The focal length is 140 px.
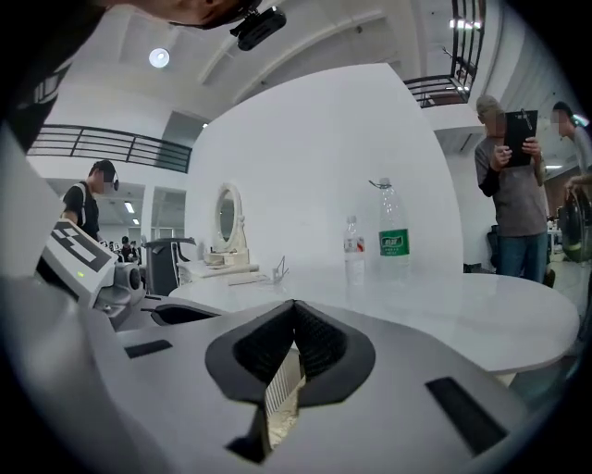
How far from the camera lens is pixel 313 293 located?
39.9cm

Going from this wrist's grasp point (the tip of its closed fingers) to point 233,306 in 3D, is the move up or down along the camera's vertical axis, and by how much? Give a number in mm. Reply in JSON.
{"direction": "down", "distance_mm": 129}

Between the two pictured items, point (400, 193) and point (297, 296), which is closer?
point (297, 296)

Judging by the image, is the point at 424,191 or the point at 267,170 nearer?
the point at 424,191

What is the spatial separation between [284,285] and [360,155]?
688 millimetres

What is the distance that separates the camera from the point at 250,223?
1081 mm

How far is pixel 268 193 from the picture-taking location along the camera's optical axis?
0.960 meters

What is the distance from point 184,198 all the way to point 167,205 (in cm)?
95.5

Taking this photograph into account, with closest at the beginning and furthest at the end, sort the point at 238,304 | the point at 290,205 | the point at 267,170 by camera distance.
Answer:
the point at 238,304
the point at 290,205
the point at 267,170

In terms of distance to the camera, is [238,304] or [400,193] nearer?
[238,304]

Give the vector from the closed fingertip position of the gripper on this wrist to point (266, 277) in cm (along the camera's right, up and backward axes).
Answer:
(-12.5, -12.8, -47.5)

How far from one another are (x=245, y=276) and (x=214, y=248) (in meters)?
0.997

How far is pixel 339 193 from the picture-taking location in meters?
0.669

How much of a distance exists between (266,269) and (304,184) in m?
0.631

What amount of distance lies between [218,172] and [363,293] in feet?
5.947

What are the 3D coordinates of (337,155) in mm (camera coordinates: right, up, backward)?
(211, 421, -669)

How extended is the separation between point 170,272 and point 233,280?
4.479 feet

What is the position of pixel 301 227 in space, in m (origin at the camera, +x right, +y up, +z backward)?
(0.021, 0.046, -0.805)

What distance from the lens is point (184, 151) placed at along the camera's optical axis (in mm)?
2446

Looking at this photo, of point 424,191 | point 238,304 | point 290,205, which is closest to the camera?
point 238,304

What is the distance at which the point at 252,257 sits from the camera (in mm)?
1069

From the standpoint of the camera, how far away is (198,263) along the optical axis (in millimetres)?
1155

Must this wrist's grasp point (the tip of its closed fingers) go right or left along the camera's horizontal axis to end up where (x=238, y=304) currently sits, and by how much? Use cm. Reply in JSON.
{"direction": "left", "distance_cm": 15.0}

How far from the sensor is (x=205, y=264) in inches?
43.04

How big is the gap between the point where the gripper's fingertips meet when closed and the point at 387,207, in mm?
401

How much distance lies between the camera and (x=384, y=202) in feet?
1.229

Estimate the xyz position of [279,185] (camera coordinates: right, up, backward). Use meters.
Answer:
(-0.117, 0.332, -0.900)
